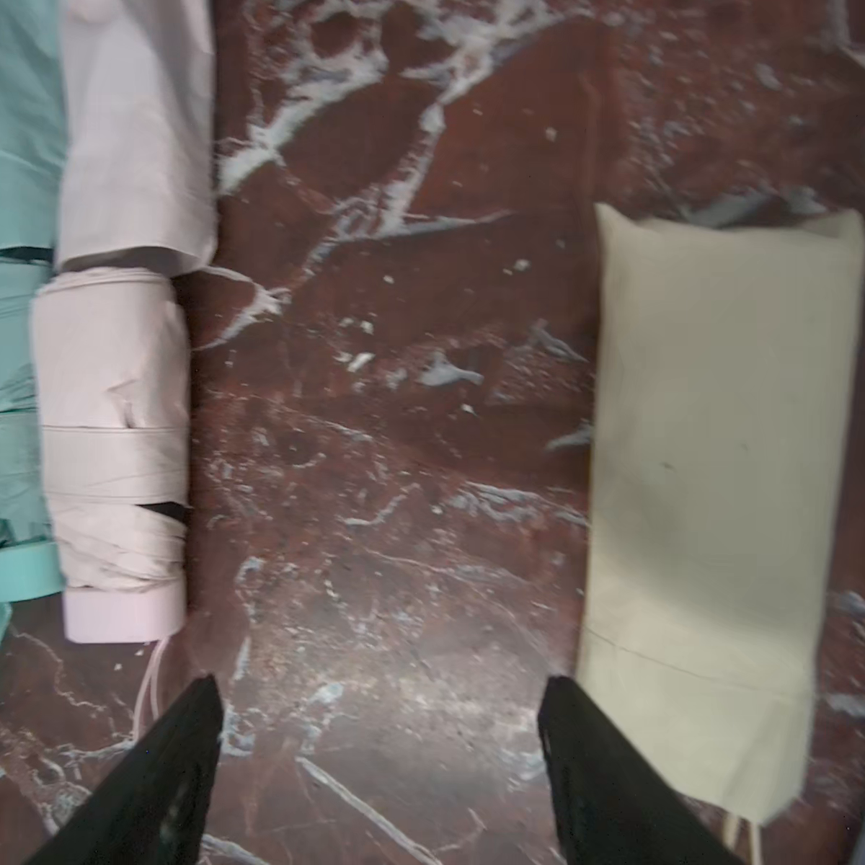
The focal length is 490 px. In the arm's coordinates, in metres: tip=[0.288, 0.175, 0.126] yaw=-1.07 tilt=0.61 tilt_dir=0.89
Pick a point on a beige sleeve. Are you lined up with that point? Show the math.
Beige sleeve: at (721, 487)
Spot straight below the gripper: (450, 582)
Error right in the picture ≈ 0.084 m
Error up in the picture ≈ 0.039 m
Picture right, in the arm's axes = (cos(yaw), sin(yaw)) = (cos(-1.07), sin(-1.07)) = (0.480, -0.877)
Picture up, in the arm's axes = (-sin(yaw), cos(yaw)) = (0.877, 0.480)
Move = error right × picture right + error up × picture up = 0.084 × (0.480, -0.877) + 0.039 × (0.877, 0.480) = (0.075, -0.055) m
Target = tip + move = (0.288, 0.175) + (0.075, -0.055) = (0.363, 0.120) m
Distance to move = √(0.075² + (-0.055)²) = 0.093 m
Lined up (within 0.02 m)? 0.093 ≥ 0.02, so no
